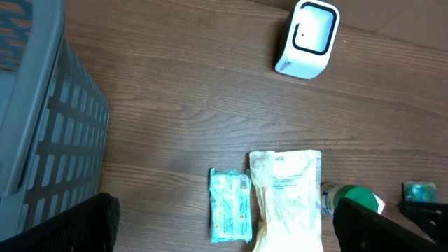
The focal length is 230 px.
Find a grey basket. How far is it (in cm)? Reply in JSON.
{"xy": [54, 107], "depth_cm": 18.6}
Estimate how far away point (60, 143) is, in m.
0.20
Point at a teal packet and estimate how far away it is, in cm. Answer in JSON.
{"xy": [231, 183], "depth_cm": 40.2}
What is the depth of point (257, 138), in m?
0.45
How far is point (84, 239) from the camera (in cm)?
7.8
